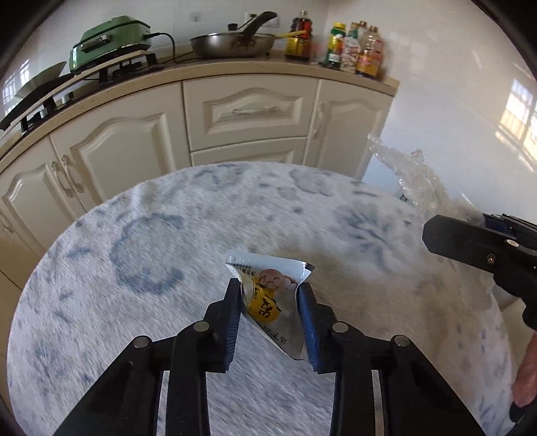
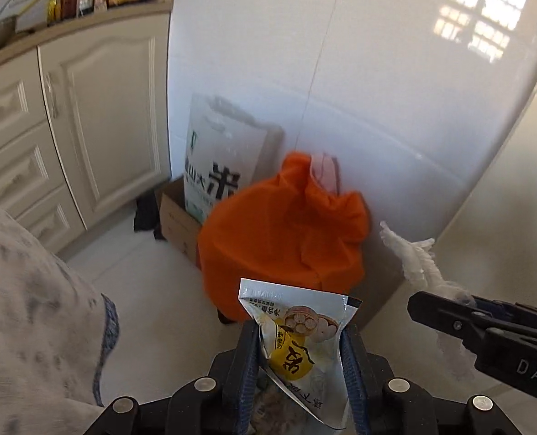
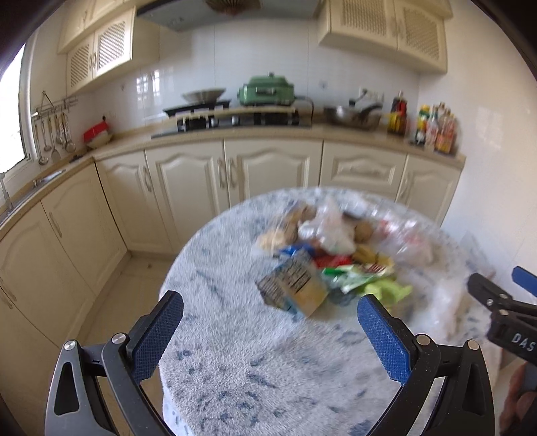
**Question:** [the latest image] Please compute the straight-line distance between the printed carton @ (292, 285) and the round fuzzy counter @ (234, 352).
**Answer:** 10.0 centimetres

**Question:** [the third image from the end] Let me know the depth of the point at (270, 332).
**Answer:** 9.6 centimetres

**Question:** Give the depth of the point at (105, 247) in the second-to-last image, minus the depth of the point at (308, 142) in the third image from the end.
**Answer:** 30.7 centimetres

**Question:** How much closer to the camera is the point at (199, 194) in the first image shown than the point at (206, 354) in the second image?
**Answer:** 58.1 centimetres

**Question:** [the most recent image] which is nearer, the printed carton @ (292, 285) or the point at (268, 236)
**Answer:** the printed carton @ (292, 285)

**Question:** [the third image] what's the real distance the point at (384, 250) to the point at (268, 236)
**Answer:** 20.6 centimetres

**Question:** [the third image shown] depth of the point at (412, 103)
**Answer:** 98.5 centimetres

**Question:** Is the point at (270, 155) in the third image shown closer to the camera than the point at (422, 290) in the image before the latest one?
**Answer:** nope

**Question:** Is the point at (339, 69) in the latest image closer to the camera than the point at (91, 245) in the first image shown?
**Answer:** nope

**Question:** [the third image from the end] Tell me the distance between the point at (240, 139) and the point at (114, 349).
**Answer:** 56.0 centimetres

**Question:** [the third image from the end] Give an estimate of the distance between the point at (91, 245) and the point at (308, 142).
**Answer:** 66.0 centimetres

